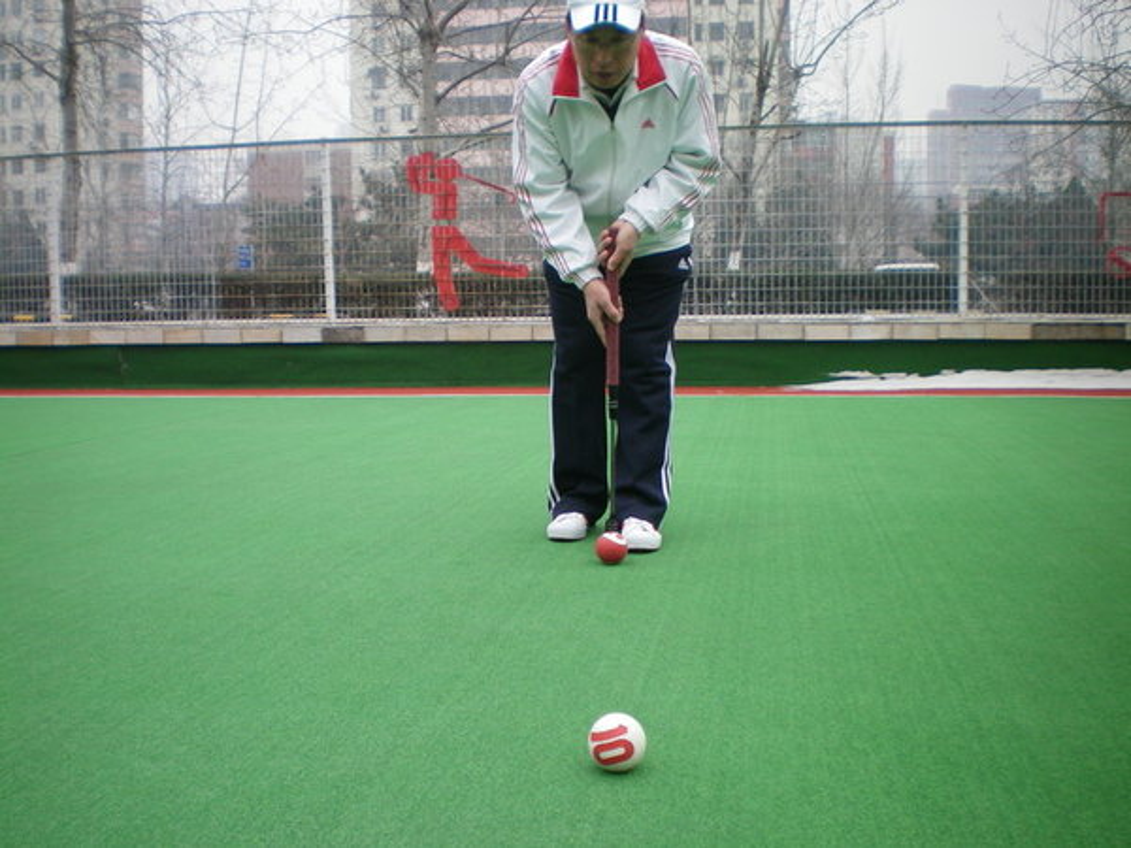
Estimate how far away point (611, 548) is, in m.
2.893
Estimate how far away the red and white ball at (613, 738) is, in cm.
163.0
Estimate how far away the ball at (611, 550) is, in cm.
293.0
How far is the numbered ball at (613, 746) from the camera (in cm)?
163.0
